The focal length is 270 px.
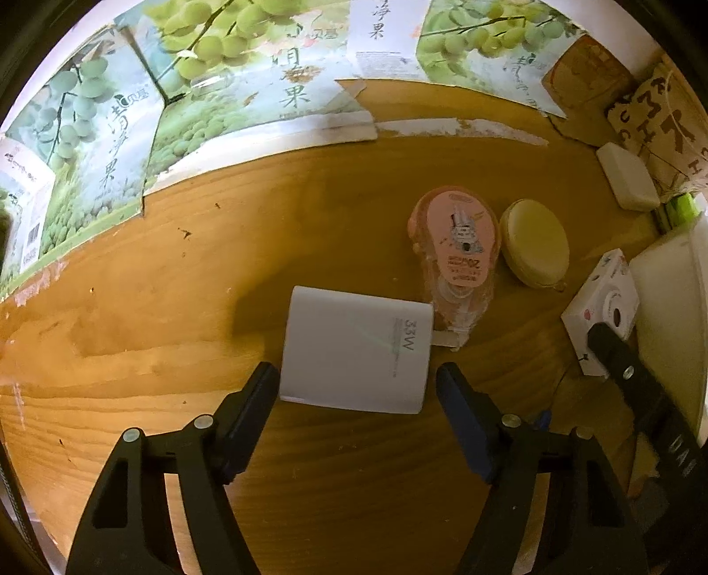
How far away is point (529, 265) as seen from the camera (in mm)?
123

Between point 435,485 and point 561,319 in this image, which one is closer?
point 435,485

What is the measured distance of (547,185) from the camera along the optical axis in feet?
0.496

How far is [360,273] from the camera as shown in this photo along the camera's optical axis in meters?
0.130

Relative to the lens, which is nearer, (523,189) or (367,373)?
(367,373)

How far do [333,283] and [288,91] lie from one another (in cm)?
13.9

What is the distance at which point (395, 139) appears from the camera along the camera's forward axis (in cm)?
14.4

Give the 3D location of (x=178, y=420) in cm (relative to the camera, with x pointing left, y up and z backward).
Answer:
(9.3, -6.6, -11.1)

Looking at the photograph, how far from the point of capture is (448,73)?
0.523ft

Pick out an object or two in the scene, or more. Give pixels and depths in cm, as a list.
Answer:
- charger [356, 350]: 9.7 cm

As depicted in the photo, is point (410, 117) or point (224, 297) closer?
point (224, 297)

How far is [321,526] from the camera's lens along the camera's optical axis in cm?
10.8

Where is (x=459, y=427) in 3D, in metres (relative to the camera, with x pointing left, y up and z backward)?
(-0.038, -0.047, -0.084)

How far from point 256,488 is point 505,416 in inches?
4.84

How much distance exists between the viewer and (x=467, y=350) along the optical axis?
0.420 feet

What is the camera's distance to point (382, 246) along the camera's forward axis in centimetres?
13.3

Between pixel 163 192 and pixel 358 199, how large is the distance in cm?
12.1

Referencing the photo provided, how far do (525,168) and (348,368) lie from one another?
0.179 m
